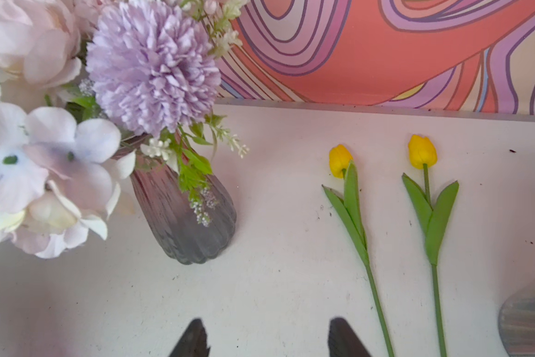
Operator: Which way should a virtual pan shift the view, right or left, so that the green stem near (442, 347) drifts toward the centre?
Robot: right
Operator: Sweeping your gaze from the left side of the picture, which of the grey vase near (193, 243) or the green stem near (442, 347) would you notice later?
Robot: the green stem
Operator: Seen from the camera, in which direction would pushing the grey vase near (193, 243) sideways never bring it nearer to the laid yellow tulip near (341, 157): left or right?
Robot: left
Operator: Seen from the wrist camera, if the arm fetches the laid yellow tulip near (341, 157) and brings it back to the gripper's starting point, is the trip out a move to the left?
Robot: no
